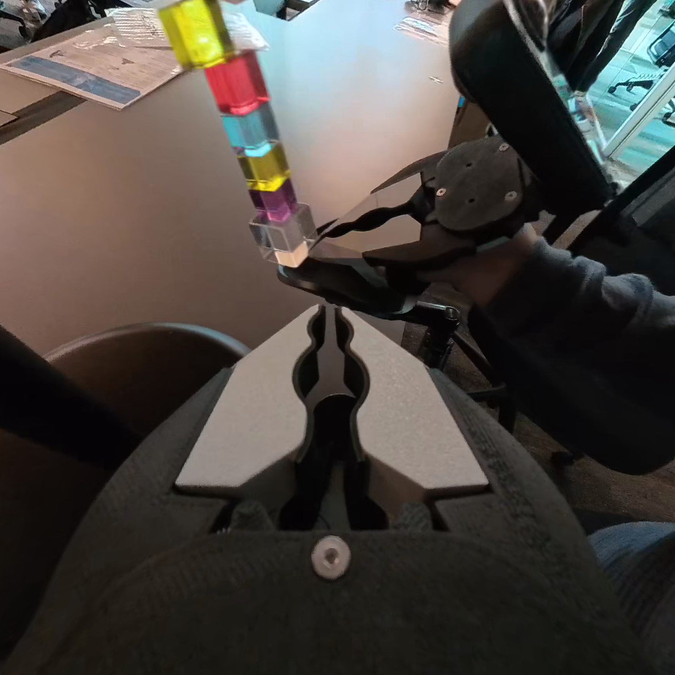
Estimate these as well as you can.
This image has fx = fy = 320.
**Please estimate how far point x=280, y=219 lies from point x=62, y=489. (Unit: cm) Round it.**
23 centimetres

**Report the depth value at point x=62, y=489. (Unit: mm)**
205 millimetres

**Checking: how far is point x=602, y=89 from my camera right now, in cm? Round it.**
358 centimetres

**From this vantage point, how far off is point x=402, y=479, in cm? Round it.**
7 centimetres

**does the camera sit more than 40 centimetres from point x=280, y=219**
no

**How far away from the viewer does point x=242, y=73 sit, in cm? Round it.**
15 centimetres

